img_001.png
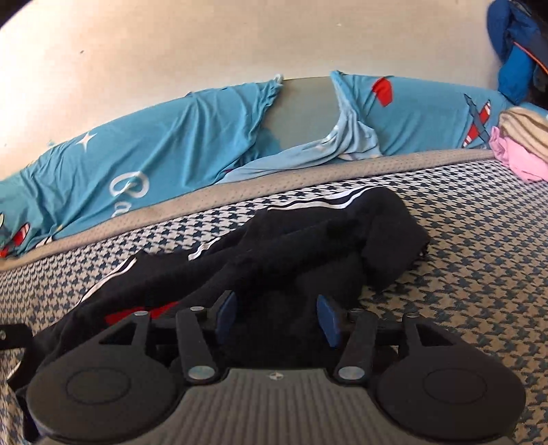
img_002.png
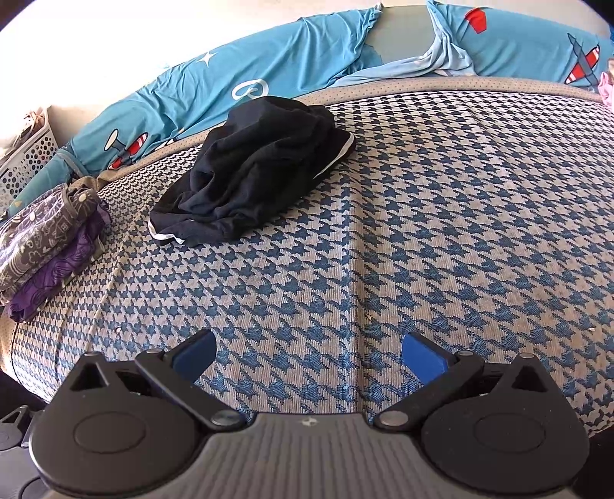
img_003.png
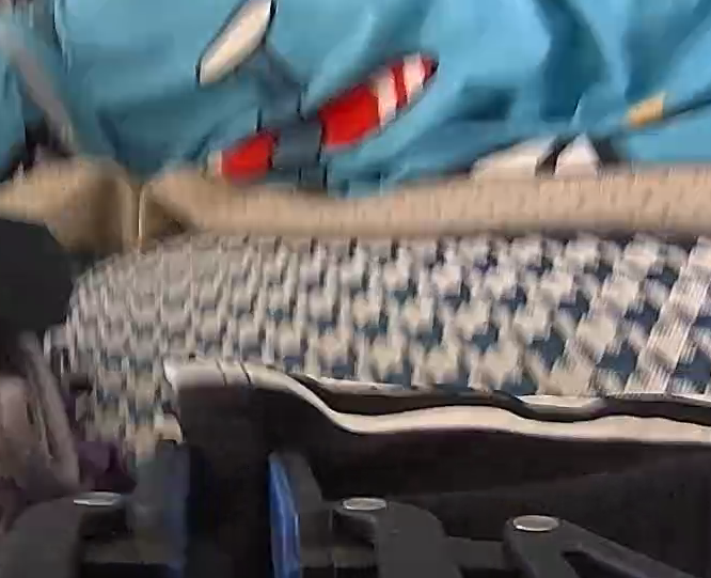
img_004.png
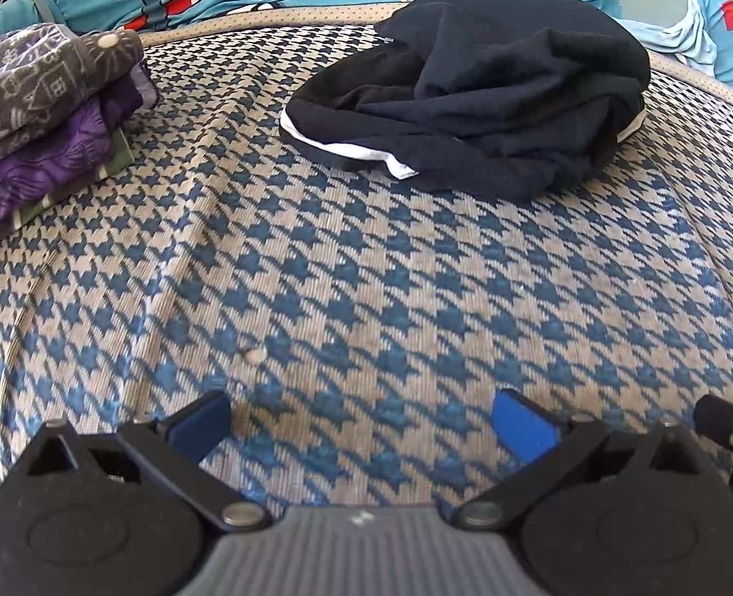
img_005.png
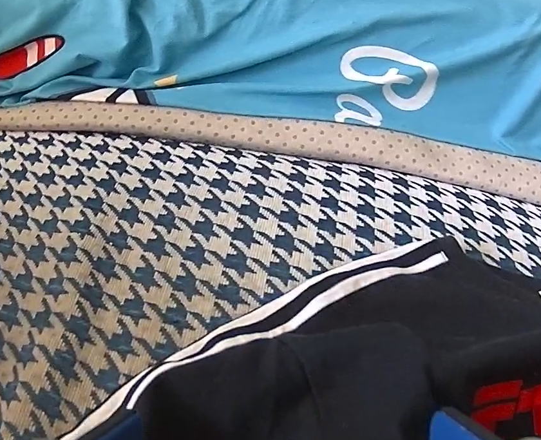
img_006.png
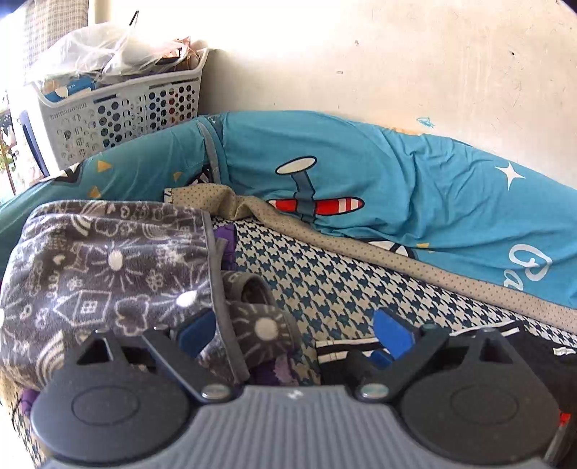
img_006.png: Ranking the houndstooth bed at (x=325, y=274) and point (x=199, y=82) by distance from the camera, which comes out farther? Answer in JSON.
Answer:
{"estimate": "point (x=199, y=82)"}
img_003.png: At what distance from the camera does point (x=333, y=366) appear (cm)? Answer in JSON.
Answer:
{"estimate_cm": 28.0}
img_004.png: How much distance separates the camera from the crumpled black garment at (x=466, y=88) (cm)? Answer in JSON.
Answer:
{"estimate_cm": 20.8}
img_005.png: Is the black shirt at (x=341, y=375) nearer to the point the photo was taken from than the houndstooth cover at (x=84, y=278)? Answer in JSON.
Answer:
{"estimate": true}
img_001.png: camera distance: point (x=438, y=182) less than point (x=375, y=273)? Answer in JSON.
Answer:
{"estimate": false}
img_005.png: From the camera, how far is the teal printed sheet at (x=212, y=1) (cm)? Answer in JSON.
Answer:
{"estimate_cm": 34.3}
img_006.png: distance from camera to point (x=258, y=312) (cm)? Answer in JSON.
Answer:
{"estimate_cm": 19.0}
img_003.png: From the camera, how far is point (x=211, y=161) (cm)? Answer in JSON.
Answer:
{"estimate_cm": 44.2}
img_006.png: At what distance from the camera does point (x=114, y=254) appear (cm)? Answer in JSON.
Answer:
{"estimate_cm": 18.5}
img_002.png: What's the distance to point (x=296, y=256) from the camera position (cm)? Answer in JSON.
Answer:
{"estimate_cm": 25.8}
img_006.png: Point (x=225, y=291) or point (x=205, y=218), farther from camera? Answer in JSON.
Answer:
{"estimate": "point (x=205, y=218)"}
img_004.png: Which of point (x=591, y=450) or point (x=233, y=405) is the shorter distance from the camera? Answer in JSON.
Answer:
{"estimate": "point (x=591, y=450)"}
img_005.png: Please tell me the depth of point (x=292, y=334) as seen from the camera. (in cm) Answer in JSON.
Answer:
{"estimate_cm": 20.8}
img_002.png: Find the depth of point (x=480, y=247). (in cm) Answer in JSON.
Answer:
{"estimate_cm": 20.5}
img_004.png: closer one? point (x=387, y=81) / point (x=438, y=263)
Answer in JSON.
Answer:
{"estimate": "point (x=438, y=263)"}
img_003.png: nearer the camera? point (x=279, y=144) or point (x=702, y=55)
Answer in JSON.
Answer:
{"estimate": "point (x=702, y=55)"}
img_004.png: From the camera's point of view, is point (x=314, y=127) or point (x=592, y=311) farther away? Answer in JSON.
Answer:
{"estimate": "point (x=314, y=127)"}
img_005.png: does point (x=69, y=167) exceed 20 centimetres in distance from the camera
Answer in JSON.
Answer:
{"estimate": true}
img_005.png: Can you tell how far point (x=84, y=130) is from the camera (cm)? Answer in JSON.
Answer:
{"estimate_cm": 35.8}
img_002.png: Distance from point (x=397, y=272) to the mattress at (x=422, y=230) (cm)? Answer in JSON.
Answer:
{"estimate_cm": 5.0}
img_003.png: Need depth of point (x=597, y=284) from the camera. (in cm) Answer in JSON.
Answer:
{"estimate_cm": 26.1}
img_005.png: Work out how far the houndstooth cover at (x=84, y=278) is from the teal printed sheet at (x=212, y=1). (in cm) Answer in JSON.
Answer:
{"estimate_cm": 22.8}
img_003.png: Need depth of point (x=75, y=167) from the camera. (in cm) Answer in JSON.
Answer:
{"estimate_cm": 46.8}
